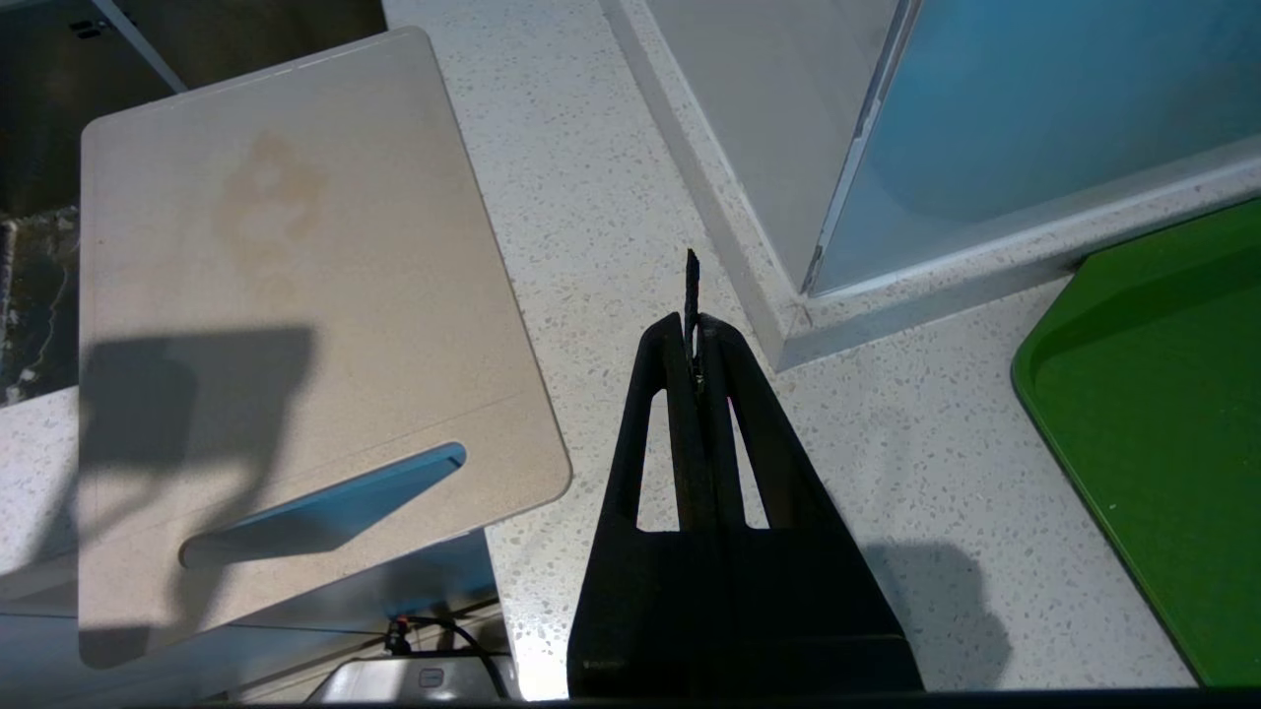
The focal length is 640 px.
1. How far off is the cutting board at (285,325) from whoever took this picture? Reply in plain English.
Roughly 36.8 cm from the viewpoint.
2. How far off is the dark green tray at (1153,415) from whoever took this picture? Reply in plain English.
Roughly 32.6 cm from the viewpoint.
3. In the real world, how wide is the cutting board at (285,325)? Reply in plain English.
About 24.9 cm.
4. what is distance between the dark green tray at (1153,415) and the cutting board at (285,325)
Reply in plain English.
About 47.9 cm.
